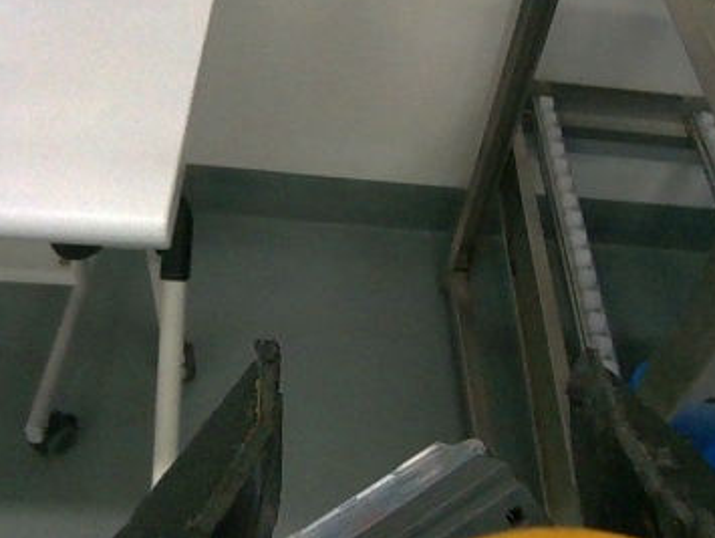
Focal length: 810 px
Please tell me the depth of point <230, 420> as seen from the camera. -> around 86mm
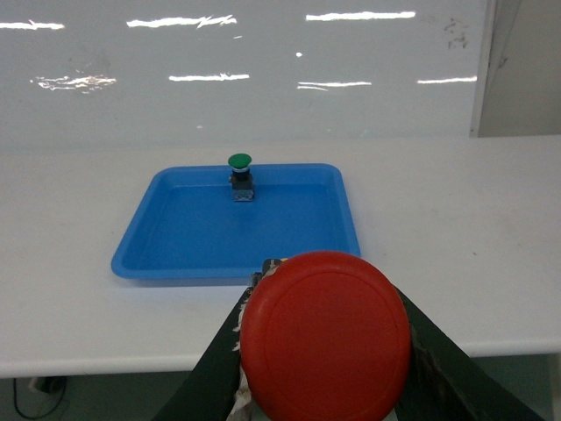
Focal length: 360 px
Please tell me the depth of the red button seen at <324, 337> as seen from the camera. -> around 68mm
